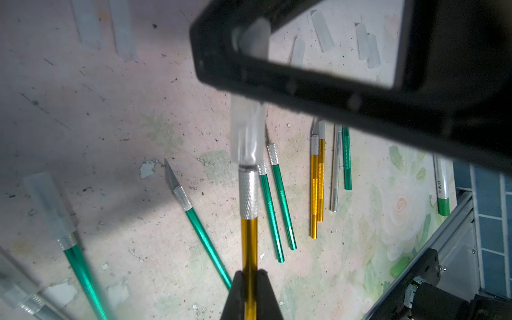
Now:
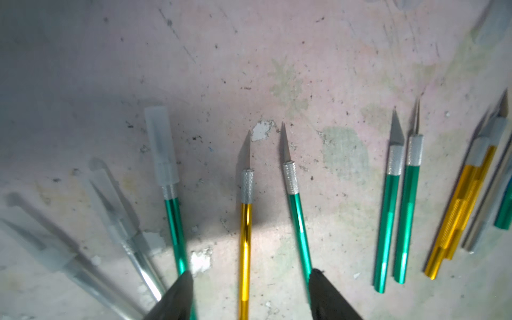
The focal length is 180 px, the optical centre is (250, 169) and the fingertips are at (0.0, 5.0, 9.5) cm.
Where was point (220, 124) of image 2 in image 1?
[108, 172]
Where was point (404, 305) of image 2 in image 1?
[305, 265]
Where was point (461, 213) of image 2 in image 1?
[318, 187]
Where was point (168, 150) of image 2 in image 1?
[57, 207]
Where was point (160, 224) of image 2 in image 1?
[67, 273]
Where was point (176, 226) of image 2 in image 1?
[83, 270]
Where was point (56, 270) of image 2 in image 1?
out of view
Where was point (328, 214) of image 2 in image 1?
[225, 216]
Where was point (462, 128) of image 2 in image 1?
[301, 132]
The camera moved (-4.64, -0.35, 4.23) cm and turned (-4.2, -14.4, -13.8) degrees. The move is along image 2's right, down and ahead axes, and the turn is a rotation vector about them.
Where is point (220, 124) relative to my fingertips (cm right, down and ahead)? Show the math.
Match in image 1: (108, 172)
Lens distortion: small
Corrected for the turn = (108, 172) rotated by (4.2, 14.4, 13.8) degrees = (174, 135)
Parallax in x = 174 - 220 = -46 px
Pixels from centre = 174 - 250 = -76 px
Depth = (focal length × move right - pixels from centre × move ahead) / parallax = (180 × (-4.64) - (-76) × 4.23) / (-46) = (-835.2 - (-321.48)) / (-46) = -513.72 / (-46) = 11.2 cm
Right of the camera = (x - centre x) × depth / focal length = (220 - 250) × 11.2 / 180 = -1.9 cm
Down from the camera = (y - centre y) × depth / focal length = (124 - 169) × 11.2 / 180 = -2.8 cm
Offset = (right, down, depth) - fingertips = (-1.9, -2.8, 11.2) - (0.0, 5.0, 9.5) = (-1.9, -7.8, 1.7) cm
Between the fingers? no
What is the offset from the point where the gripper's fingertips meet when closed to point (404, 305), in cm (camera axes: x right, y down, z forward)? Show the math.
Match in image 1: (305, 265)
Lens distortion: small
Corrected for the turn = (305, 265) rotated by (4.2, 14.4, 13.8) degrees = (330, 273)
Parallax in x = 330 - 404 = -74 px
Pixels from centre = 330 - 250 = 80 px
Depth = (focal length × move right - pixels from centre × move ahead) / parallax = (180 × (-4.64) - 80 × 4.23) / (-74) = (-835.2 - 338.4) / (-74) = -1173.6 / (-74) = 15.9 cm
Right of the camera ≈ 13.7 cm
Down from the camera ≈ 11.3 cm
Offset = (right, down, depth) - fingertips = (13.7, 11.3, 15.9) - (0.0, 5.0, 9.5) = (13.7, 6.3, 6.4) cm
Between the fingers? no
